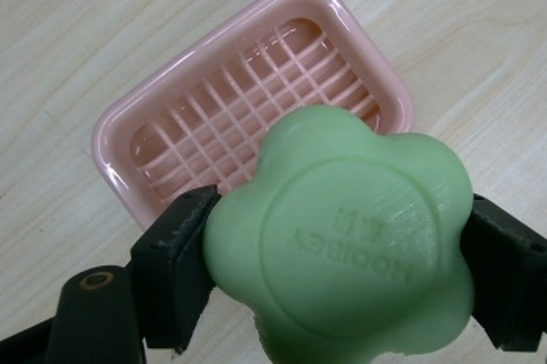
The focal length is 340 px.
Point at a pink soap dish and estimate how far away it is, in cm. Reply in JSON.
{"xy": [293, 57], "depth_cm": 16.2}
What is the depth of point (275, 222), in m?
0.072
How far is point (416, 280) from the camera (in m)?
0.072
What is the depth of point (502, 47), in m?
0.177
